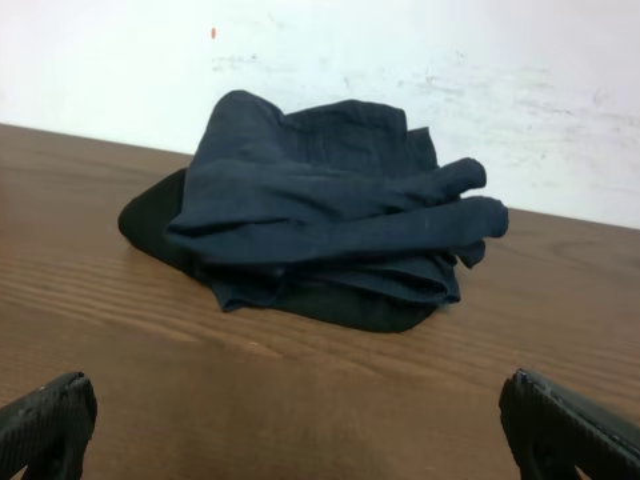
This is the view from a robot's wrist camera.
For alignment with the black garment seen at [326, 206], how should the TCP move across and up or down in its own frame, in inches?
right: 0.7 in / down: 1.8 in

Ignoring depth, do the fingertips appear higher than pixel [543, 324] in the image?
no

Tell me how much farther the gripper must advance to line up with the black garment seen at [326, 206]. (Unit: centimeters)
roughly 22.6 cm

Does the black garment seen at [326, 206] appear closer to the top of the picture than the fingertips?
yes

